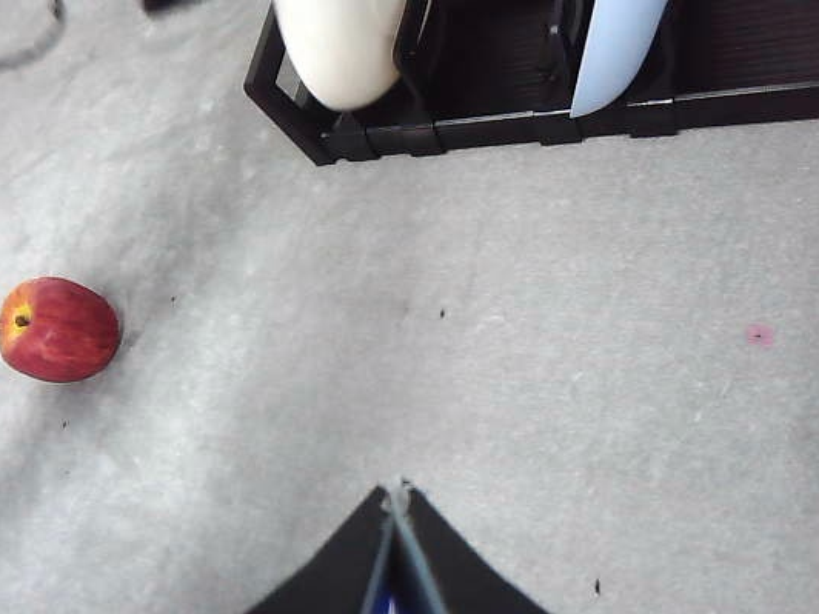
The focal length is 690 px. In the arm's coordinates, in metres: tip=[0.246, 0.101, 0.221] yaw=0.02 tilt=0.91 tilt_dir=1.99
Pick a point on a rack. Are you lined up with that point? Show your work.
Rack: at (359, 134)
Where the gripper would land if it went straight down: (611, 611)
Gap right in the image ≈ -0.113 m
Gap up in the image ≈ 0.281 m
Image right, in the arm's axes = (cos(yaw), sin(yaw)) = (cos(0.02), sin(0.02)) = (1.000, 0.020)
Image up, in the arm's axes = (-sin(yaw), cos(yaw)) = (-0.020, 1.000)
Move = gap right × image right + gap up × image up = -0.113 × (1.000, 0.020) + 0.281 × (-0.020, 1.000) = (-0.119, 0.279) m
New position = tip + move = (0.246, 0.101) + (-0.119, 0.279) = (0.127, 0.380) m
Length of the move = √((-0.119)² + 0.279²) = 0.303 m
Lined up (within 0.02 m)? 0.303 ≥ 0.02, so no
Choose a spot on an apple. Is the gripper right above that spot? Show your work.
Apple: at (57, 330)
Where the gripper would land if it went straight down: (611, 611)
Gap right in the image ≈ -0.325 m
Gap up in the image ≈ 0.182 m
Image right, in the arm's axes = (cos(yaw), sin(yaw)) = (cos(0.02), sin(0.02)) = (1.000, 0.020)
Image up, in the arm's axes = (-sin(yaw), cos(yaw)) = (-0.020, 1.000)
Move = gap right × image right + gap up × image up = -0.325 × (1.000, 0.020) + 0.182 × (-0.020, 1.000) = (-0.329, 0.175) m
New position = tip + move = (0.246, 0.101) + (-0.329, 0.175) = (-0.083, 0.276) m
Length of the move = √((-0.329)² + 0.175²) = 0.373 m
Lined up (within 0.02 m)? 0.373 ≥ 0.02, so no
